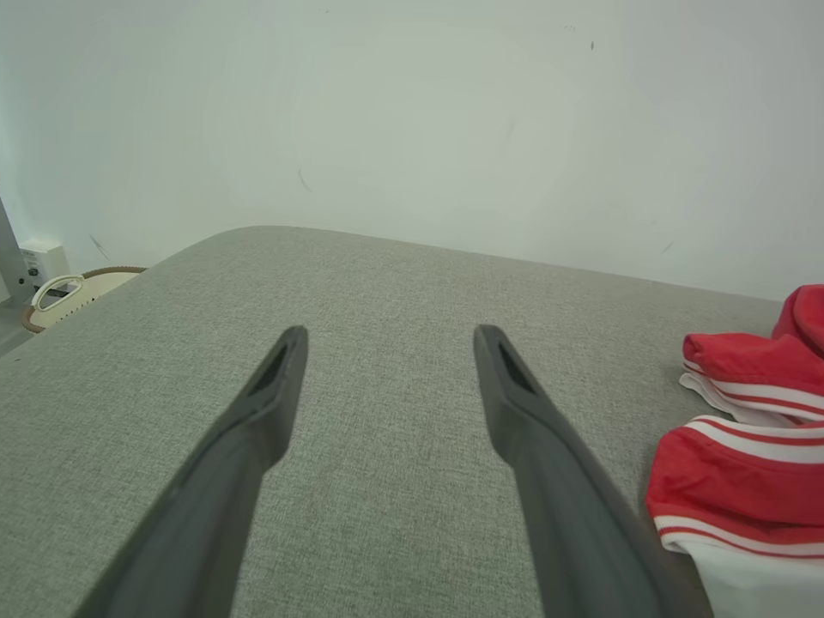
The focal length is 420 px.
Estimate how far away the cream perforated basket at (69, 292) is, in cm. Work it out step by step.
Real span ≈ 18.1 cm
Edges: (21, 319), (114, 267)
Span in the image = √((114 - 21)² + (319 - 267)²) = 107 px
Distance from the camera = focal length · real span / span in the image = 420 · 18.1 / 107 = 71.0 cm
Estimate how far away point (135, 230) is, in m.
0.745
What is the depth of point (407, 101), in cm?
56.6
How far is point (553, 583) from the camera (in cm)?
6.1
